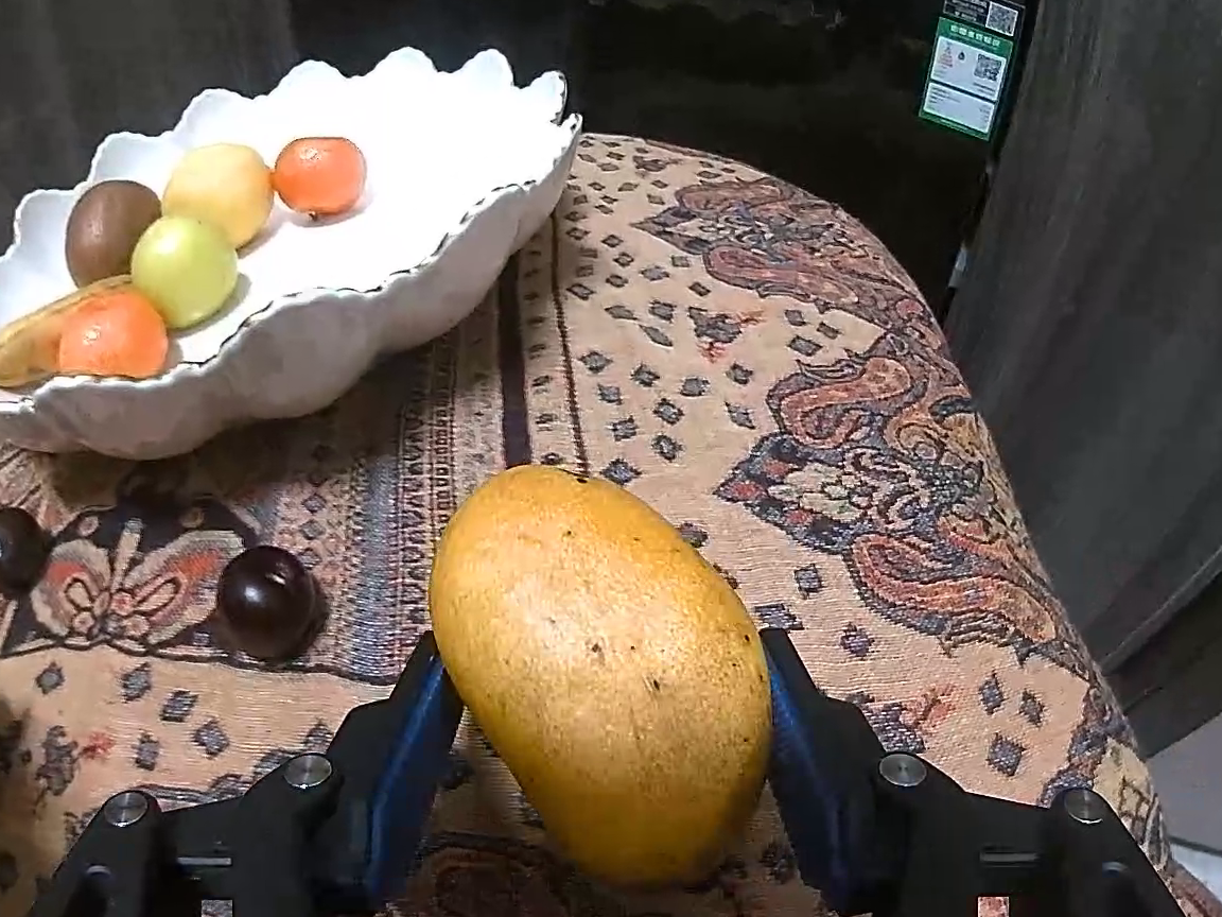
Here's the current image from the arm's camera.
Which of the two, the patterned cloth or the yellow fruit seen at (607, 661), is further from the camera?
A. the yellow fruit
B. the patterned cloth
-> B
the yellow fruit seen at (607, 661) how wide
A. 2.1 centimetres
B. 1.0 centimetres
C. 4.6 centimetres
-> C
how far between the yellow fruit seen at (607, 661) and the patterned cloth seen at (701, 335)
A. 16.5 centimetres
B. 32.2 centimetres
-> A
